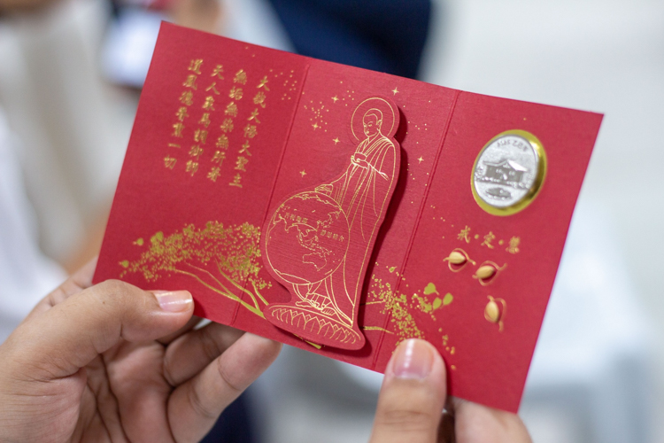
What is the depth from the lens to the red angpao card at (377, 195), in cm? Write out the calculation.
Edges: (128, 140), (560, 265)
True size across the line of sight ≈ 15.5 cm
Size in the image = sqrt((560 - 128)^2 + (265 - 140)^2) = 450 px
Focal length ≈ 1040 px
Depth = focal length * true size / size in the image = 1040 * 15.5 / 450 = 35.8 cm
